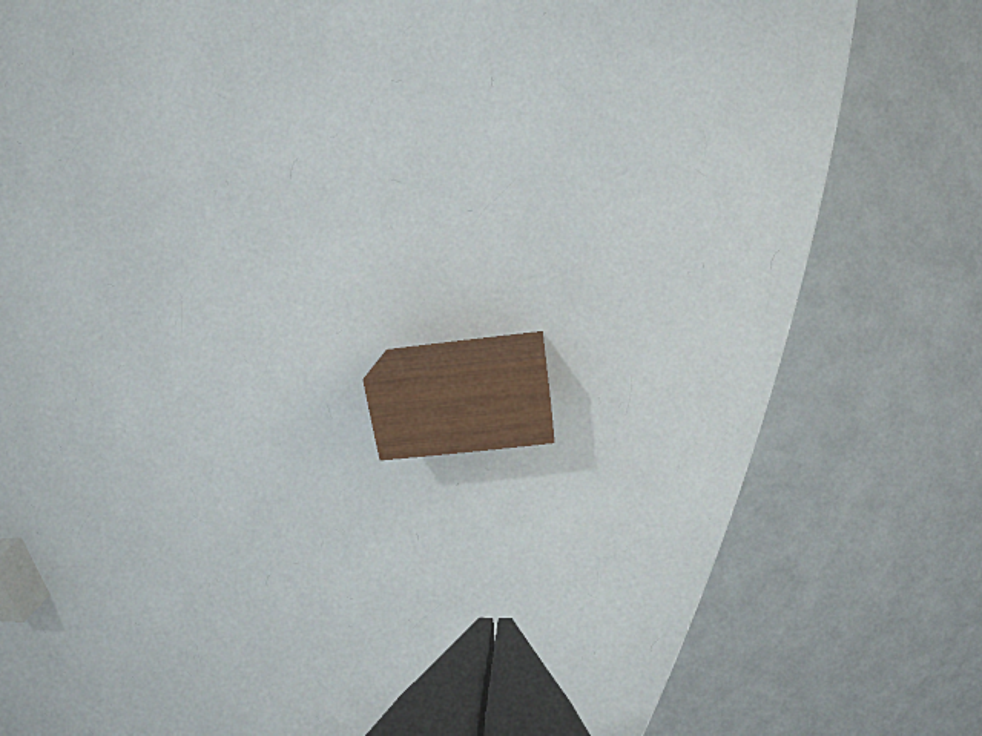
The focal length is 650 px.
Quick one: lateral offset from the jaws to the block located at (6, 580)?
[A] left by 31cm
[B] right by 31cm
A
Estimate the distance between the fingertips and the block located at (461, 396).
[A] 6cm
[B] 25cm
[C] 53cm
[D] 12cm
D
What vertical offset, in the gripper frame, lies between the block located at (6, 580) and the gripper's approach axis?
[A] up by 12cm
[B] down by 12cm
B
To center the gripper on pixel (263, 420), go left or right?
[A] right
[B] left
B
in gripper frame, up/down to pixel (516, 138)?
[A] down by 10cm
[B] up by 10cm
B
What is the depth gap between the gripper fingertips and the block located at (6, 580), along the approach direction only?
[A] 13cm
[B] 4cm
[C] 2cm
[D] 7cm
A
